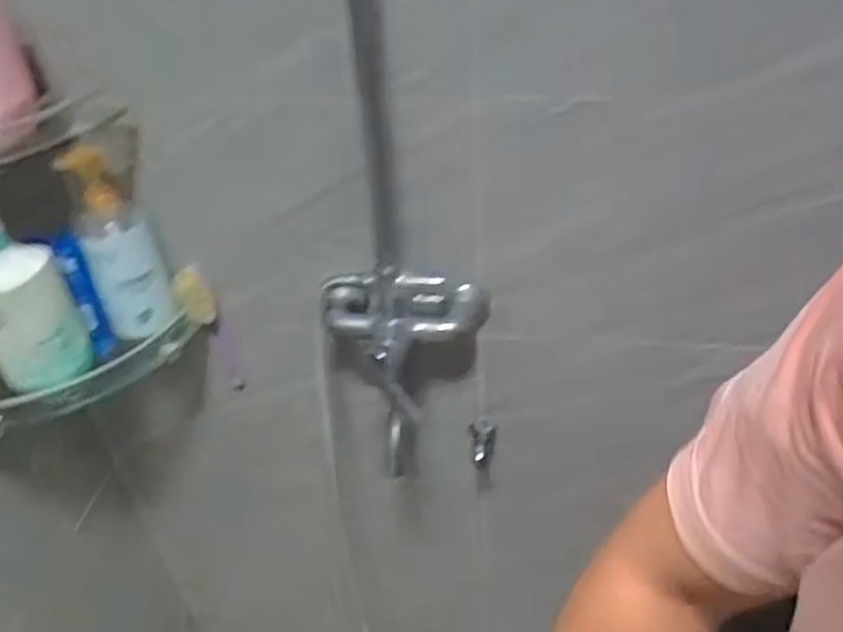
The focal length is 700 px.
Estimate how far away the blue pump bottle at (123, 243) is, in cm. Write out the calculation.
Endpoints: (84, 145), (151, 335)
True span ≈ 22.7 cm
Apparent span = √((151 − 84)² + (335 − 145)²) = 201 px
Depth = focal length × true span ÷ apparent span = 700 × 22.7 ÷ 201 = 79.1 cm
